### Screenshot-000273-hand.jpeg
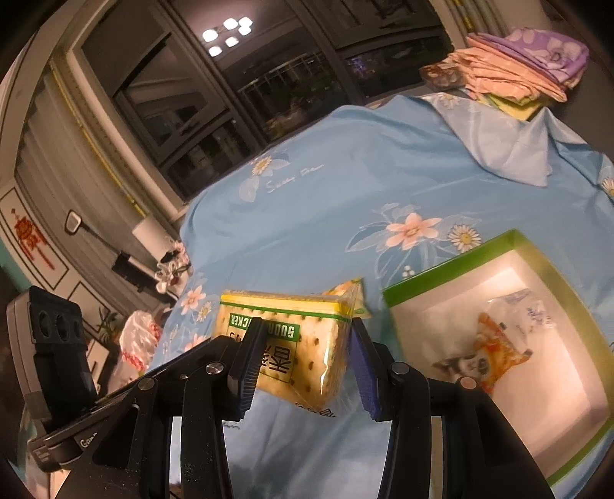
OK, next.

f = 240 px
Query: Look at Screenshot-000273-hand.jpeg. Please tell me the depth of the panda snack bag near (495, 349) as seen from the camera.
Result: About 156 millimetres
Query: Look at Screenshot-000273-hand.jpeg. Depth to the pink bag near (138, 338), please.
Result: About 778 millimetres
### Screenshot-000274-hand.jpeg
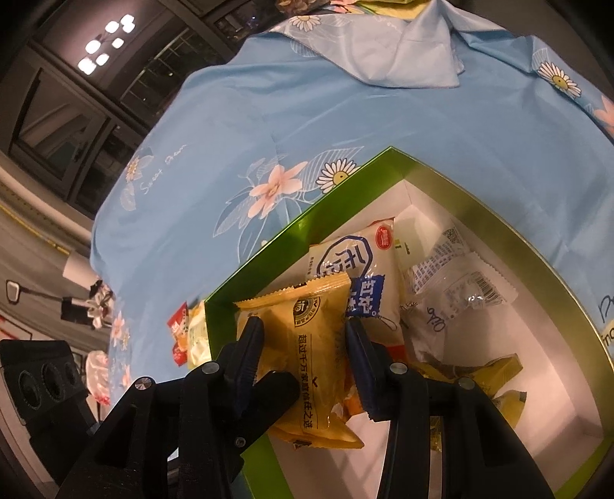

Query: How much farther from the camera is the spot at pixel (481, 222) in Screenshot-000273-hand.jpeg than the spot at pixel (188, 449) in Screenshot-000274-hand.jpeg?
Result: 283 millimetres
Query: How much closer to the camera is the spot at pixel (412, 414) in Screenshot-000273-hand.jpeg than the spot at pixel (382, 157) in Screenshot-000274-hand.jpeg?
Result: 103 millimetres
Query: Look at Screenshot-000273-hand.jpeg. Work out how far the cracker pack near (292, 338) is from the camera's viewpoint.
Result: About 110 millimetres
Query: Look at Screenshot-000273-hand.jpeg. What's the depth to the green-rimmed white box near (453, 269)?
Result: About 241 millimetres
